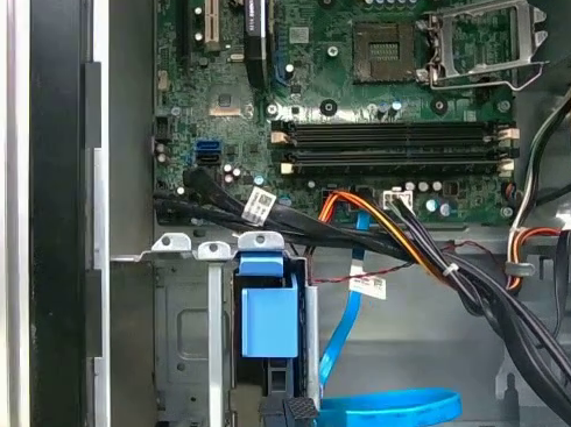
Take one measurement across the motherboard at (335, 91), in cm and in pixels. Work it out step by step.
Actual size ≈ 24.1 cm
Edge pixels: (156, 91), (510, 91)
Size in the image = 510 - 156 = 354 px
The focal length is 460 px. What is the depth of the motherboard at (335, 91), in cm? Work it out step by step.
Distance = focal length * actual size / size in the image = 460 * 24.1 / 354 = 31.3 cm
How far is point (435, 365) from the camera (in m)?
0.328
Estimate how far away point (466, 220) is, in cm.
31.3
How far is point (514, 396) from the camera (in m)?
0.267
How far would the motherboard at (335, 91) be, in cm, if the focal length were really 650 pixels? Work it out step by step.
Distance = focal length * actual size / size in the image = 650 * 24.1 / 354 = 44.3 cm
